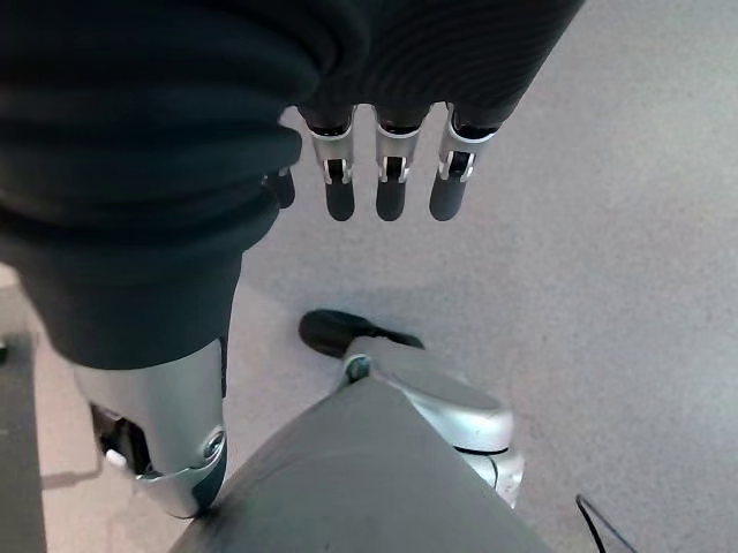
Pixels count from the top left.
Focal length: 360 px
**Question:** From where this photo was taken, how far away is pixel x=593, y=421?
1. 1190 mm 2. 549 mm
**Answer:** 2

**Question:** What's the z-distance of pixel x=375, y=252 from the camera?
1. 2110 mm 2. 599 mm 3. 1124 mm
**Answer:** 2

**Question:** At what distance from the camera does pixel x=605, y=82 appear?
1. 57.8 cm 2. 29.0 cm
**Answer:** 1

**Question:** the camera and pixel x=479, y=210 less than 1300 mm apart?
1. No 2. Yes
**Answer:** 2

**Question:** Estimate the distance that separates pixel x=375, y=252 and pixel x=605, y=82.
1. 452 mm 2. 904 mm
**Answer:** 1

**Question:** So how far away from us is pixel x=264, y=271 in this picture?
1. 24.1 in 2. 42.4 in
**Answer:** 1

